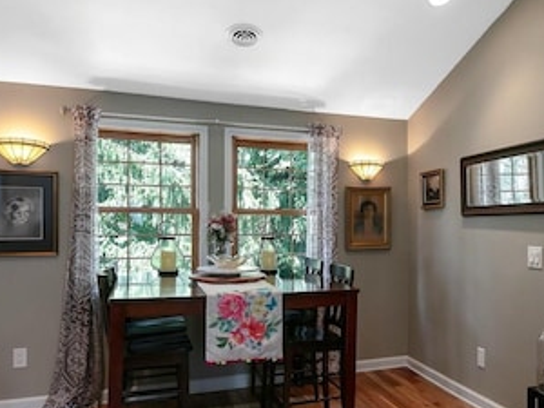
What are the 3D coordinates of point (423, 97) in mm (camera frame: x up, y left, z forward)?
(876, -1255, 3962)

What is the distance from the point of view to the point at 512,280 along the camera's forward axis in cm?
287

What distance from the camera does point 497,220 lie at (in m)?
3.02

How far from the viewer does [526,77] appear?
280 cm

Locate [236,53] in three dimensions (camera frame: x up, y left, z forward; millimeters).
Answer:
(996, 199, 3473)

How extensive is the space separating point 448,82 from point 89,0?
2396mm

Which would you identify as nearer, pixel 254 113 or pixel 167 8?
pixel 167 8

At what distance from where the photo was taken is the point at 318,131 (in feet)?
13.3

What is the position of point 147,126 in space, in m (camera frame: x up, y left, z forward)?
(0.56, 0.86, 3.92)

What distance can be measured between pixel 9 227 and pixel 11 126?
676 millimetres

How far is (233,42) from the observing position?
3.37m

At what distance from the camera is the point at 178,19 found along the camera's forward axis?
3177 mm

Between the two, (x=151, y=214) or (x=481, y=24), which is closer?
(x=481, y=24)

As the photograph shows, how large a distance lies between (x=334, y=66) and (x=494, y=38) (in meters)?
1.11

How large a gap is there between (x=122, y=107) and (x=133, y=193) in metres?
0.62

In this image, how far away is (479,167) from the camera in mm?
3202

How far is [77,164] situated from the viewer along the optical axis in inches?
146

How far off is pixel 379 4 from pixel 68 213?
98.5 inches

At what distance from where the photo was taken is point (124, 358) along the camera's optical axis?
8.88ft

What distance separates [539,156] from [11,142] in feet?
10.7
